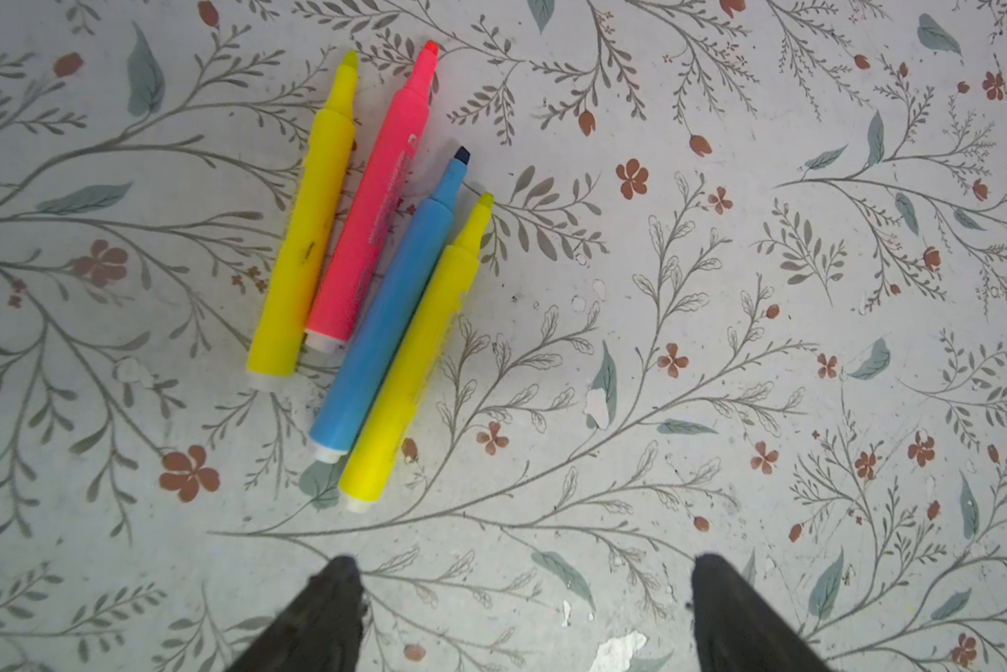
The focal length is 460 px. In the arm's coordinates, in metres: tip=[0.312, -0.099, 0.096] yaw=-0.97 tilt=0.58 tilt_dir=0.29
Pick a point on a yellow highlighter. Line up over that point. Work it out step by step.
Yellow highlighter: pixel (410, 366)
Going straight down, the gripper lands at: (480, 471)
Offset right in the picture ≈ -0.027 m
Offset up in the picture ≈ 0.040 m
Picture right, in the arm's axes = (cos(yaw), sin(yaw)) = (cos(-0.97), sin(-0.97)) = (0.565, -0.825)
Picture up, in the arm's axes = (-sin(yaw), cos(yaw)) = (0.825, 0.565)
Move = offset right × picture right + offset up × picture up = -0.027 × (0.565, -0.825) + 0.040 × (0.825, 0.565) = (0.018, 0.045) m
Target = tip + move = (0.312, -0.099) + (0.018, 0.045) = (0.330, -0.054) m
Distance to move = √(0.018² + 0.045²) = 0.048 m
Lined up before the move (within 0.02 m)? 0.048 ≥ 0.02, so no
